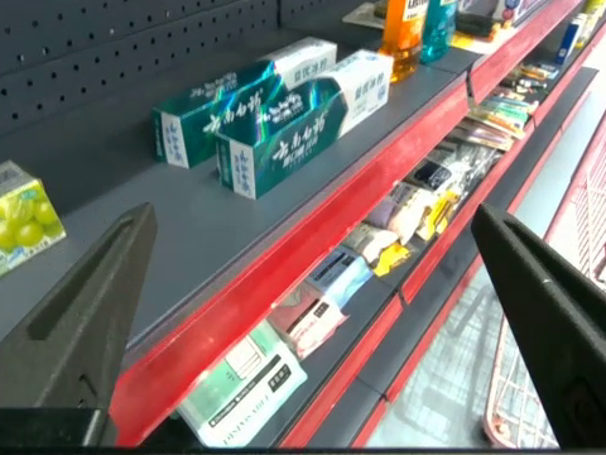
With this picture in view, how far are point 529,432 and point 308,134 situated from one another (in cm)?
111.1

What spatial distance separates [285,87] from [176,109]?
12.1 cm

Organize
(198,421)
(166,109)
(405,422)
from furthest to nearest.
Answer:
(405,422)
(198,421)
(166,109)

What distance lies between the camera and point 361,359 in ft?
2.38

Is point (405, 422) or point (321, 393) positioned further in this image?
point (405, 422)

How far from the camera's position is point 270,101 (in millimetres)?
340

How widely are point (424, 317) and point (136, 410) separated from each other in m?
1.10

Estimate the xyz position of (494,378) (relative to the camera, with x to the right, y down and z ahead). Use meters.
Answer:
(0.501, 0.397, 1.097)

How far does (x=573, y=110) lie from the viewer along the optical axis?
7.083ft

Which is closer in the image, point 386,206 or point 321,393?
point 321,393

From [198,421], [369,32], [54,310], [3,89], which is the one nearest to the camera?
[54,310]

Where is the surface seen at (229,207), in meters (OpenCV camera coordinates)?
(-0.057, -0.015, 0.317)

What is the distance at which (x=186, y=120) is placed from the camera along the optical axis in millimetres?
330

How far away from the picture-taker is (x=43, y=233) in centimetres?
27.9

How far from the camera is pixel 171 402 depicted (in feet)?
0.79

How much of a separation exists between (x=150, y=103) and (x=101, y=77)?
0.07 metres

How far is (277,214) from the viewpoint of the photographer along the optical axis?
31.2 centimetres

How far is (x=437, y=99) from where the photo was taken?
0.47 meters

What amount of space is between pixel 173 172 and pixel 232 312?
148 mm

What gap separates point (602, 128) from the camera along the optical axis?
0.84 m

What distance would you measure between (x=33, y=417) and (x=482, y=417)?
1.30 metres

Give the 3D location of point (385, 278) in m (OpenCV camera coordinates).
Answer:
(0.161, 0.101, 0.815)

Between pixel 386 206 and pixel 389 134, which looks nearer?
pixel 389 134
